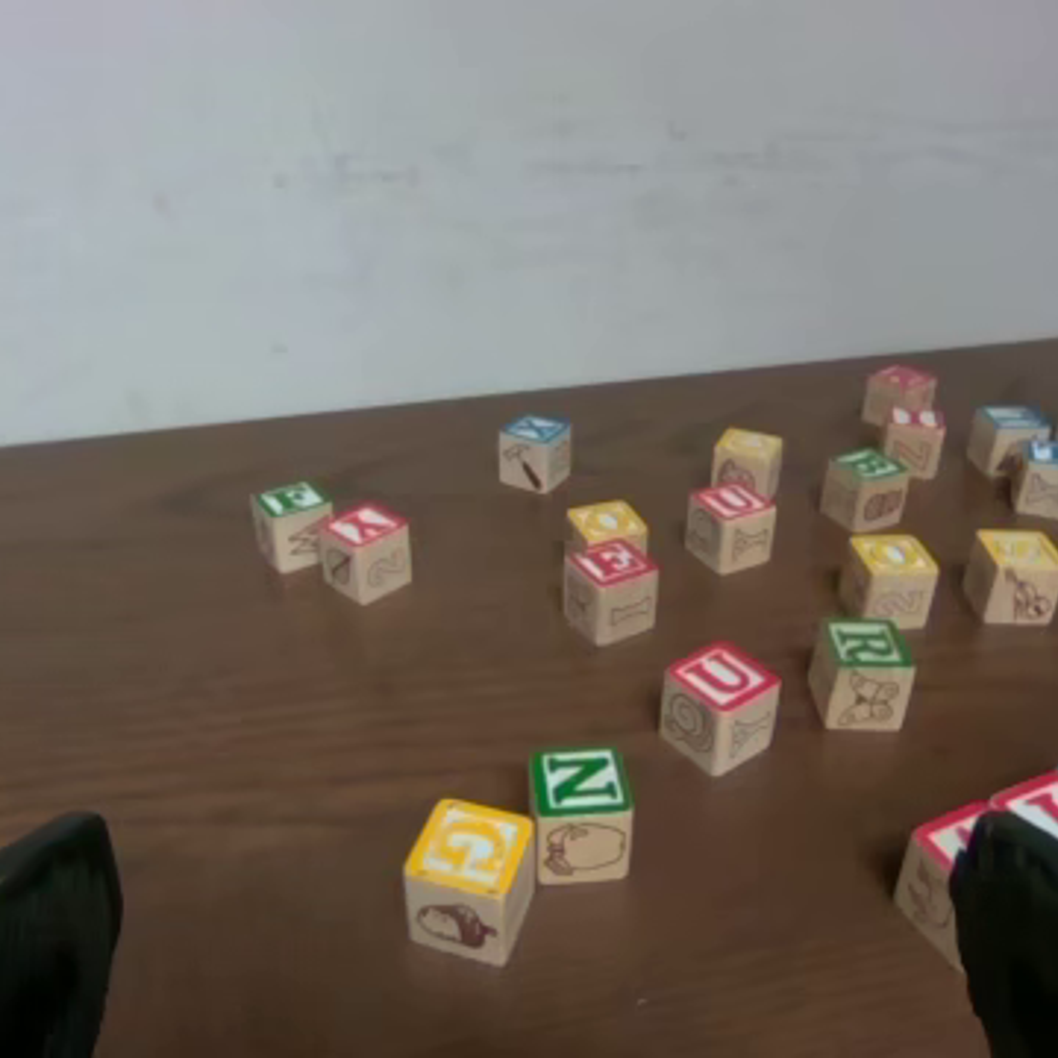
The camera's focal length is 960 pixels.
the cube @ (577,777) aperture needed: 3.0 cm.
